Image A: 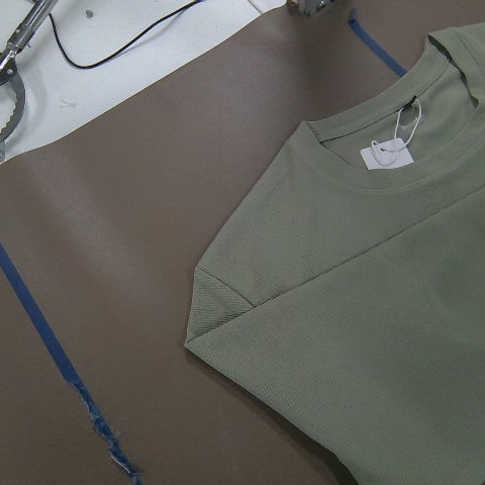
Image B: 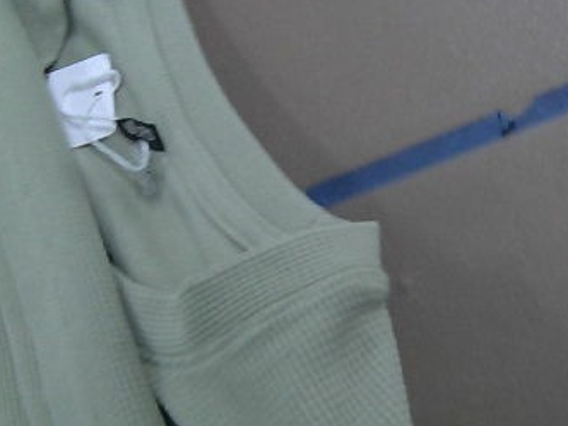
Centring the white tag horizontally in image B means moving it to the right.
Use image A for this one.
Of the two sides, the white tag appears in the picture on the right.
